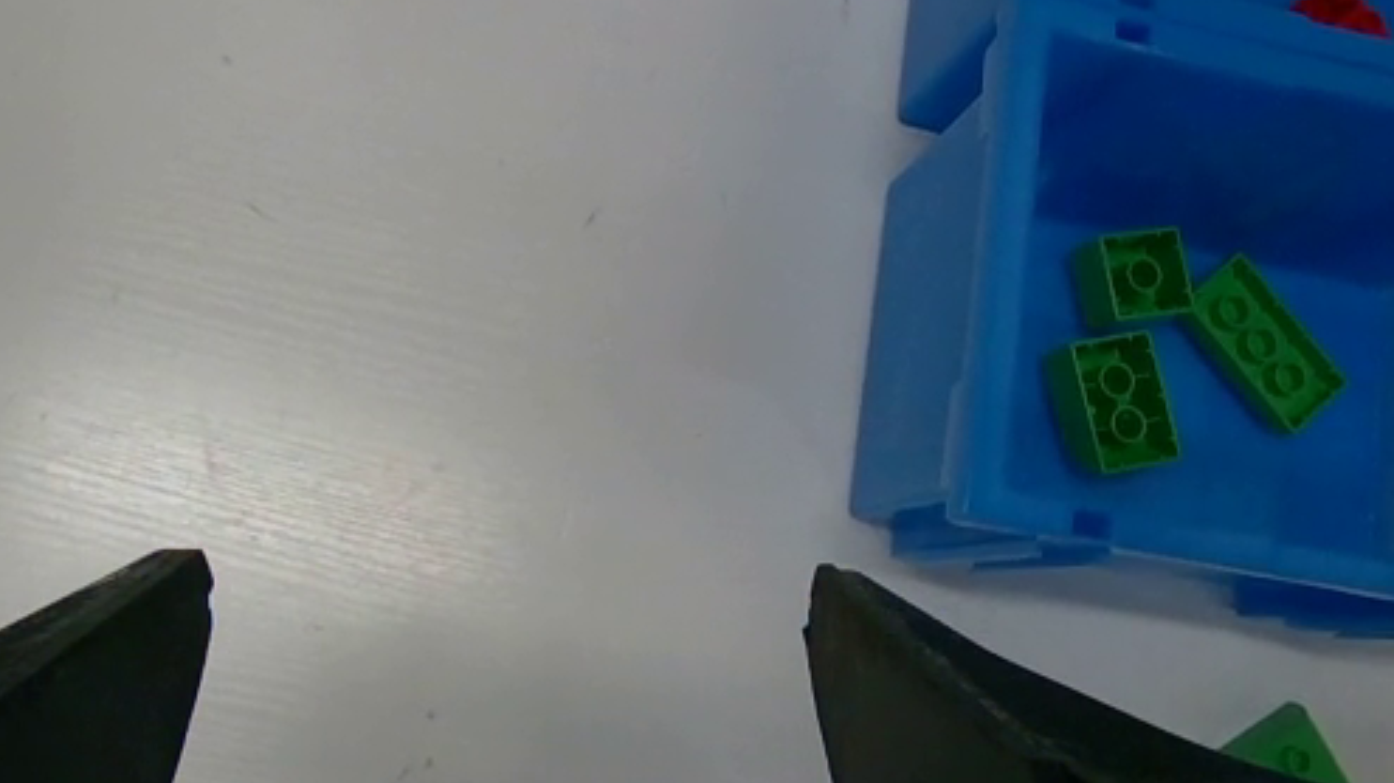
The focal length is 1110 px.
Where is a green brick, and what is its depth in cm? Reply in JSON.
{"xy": [1243, 325], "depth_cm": 40.6}
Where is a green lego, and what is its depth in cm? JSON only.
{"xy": [1130, 280], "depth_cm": 39.3}
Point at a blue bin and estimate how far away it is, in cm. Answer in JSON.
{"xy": [1294, 161], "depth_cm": 35.2}
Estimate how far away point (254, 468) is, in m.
0.37
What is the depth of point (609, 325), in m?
0.39
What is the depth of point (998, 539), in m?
0.32
